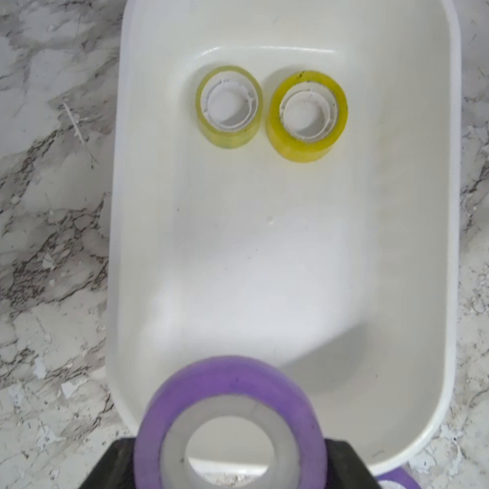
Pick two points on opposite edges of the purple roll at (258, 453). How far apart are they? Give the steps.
Physical size ≈ 4.7 cm
Edge pixels: (134, 453), (326, 453)
Size in the image = 326 − 134 = 192 px
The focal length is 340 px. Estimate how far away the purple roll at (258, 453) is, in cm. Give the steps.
Distance from the camera = focal length × physical size ÷ size in the image = 340 × 4.7 ÷ 192 = 8.3 cm
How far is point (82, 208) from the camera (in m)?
0.223
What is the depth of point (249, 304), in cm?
21.8
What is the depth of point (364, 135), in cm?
22.2
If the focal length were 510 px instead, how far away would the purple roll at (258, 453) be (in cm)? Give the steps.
Distance from the camera = focal length × physical size ÷ size in the image = 510 × 4.7 ÷ 192 = 12.5 cm
